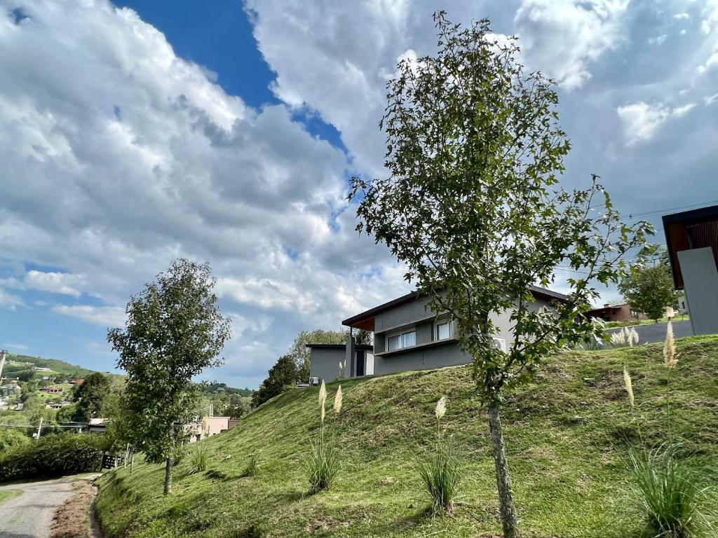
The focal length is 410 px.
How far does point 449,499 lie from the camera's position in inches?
276

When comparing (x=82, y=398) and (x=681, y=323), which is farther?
(x=82, y=398)

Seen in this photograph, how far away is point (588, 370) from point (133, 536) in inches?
547

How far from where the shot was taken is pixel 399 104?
22.6 ft

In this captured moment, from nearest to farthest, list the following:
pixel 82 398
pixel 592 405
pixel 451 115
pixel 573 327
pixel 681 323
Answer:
pixel 573 327 < pixel 451 115 < pixel 592 405 < pixel 681 323 < pixel 82 398

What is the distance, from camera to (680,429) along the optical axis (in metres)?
8.23

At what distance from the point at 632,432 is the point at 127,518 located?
48.0 ft

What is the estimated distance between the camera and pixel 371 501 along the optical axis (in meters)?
8.05

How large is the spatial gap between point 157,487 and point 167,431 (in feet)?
9.45

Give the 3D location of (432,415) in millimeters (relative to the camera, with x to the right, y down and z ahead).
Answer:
(2397, 4782, 13422)

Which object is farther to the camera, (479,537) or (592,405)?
(592,405)

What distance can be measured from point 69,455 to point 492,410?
50445 mm

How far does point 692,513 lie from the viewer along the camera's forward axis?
4.79 m

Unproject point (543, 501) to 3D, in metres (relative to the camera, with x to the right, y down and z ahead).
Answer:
(3.06, 3.85, 6.79)

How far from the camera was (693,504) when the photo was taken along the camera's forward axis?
4.88 m

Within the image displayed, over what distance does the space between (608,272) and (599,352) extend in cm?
1235

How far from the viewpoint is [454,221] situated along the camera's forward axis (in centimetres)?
582

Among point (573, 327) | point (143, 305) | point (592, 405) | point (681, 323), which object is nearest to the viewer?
point (573, 327)

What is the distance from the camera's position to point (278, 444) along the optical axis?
1608 centimetres

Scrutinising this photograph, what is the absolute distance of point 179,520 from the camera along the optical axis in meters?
10.3

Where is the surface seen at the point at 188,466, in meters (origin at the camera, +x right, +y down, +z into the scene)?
(-7.20, 8.39, 17.38)

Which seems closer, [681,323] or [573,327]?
[573,327]

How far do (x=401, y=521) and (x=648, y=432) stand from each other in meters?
5.66
